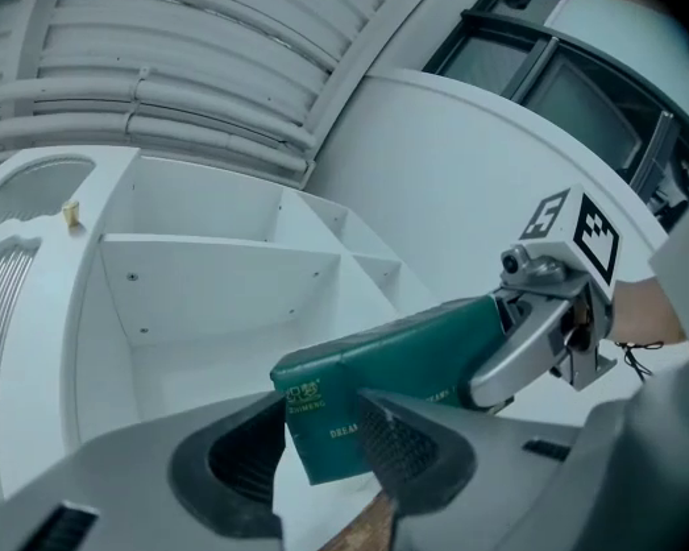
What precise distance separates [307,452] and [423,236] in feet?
3.295

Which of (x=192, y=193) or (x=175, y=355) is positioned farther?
(x=192, y=193)

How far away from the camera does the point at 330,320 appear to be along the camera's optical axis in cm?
43.7

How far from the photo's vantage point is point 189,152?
768 mm

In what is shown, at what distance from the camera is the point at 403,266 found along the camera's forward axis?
0.647 metres

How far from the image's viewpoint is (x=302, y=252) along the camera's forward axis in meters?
0.344

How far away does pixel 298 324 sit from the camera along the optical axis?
506 mm

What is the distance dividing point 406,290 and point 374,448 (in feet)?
1.939

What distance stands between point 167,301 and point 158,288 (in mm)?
32

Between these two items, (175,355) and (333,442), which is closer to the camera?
(333,442)

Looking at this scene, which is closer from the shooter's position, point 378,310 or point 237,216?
point 378,310

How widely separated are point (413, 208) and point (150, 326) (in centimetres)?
109.0

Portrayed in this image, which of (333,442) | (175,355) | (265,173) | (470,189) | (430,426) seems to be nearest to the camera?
(430,426)

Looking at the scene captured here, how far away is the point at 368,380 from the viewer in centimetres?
9.7

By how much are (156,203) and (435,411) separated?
616 mm

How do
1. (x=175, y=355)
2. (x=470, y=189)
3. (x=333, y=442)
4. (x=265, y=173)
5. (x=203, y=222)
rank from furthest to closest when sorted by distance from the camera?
1. (x=265, y=173)
2. (x=470, y=189)
3. (x=203, y=222)
4. (x=175, y=355)
5. (x=333, y=442)

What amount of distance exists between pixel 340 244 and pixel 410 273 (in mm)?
297

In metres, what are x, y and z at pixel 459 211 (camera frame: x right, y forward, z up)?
(0.527, 0.854, 0.300)

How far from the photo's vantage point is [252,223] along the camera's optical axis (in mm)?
575

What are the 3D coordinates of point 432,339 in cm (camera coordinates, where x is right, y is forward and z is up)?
(5.1, 10.6, -3.6)

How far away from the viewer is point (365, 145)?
1.154 metres

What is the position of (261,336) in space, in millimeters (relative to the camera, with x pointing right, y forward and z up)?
(-194, 425, -143)

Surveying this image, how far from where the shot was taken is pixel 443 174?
0.892 metres
